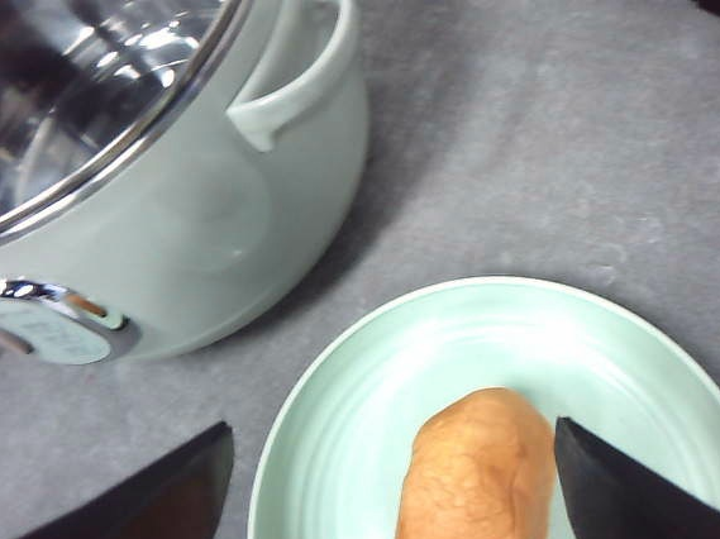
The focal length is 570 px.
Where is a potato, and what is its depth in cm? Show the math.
Position in the image: (477, 486)
Endpoints: (402, 489), (549, 513)
Size in pixels = sqrt((549 - 402)**2 + (513 - 489)**2) = 149 px
Physical size ~ 5.3 cm
Depth = focal length * physical size / size in pixels = 570 * 5.3 / 149 = 20.3 cm
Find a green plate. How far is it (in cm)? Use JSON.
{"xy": [583, 357], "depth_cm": 25.0}
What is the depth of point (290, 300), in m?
0.32
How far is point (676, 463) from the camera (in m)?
0.23
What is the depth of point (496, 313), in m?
0.26
